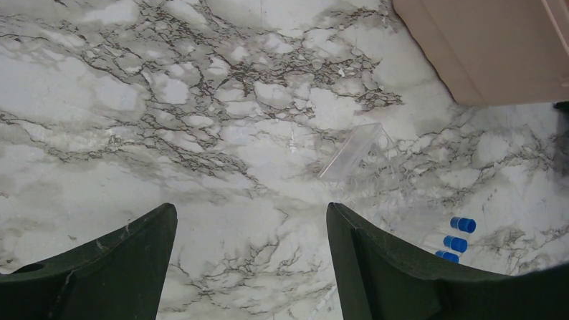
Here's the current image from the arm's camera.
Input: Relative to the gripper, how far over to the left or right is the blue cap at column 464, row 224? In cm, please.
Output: Laterally, the blue cap at column 464, row 224 lies away from the gripper tips by 18.8 centimeters to the right.
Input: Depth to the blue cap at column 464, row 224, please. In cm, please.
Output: Measured from the camera, the blue cap at column 464, row 224 is 28.2 centimeters away.
